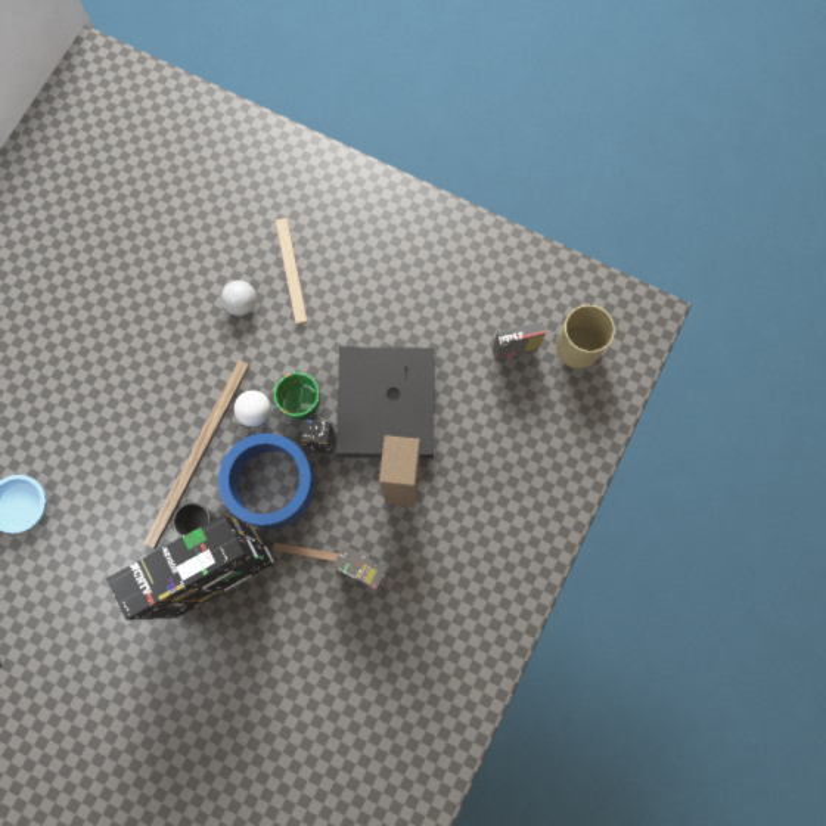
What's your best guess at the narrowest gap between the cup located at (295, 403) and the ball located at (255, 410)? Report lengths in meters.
0.009 m
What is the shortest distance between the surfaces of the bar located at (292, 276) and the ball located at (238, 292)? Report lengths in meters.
0.039 m
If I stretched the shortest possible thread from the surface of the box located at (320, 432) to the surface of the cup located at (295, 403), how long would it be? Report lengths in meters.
0.011 m
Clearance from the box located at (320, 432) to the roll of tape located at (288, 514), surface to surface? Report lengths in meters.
0.007 m
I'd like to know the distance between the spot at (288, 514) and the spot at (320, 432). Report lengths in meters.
0.092 m
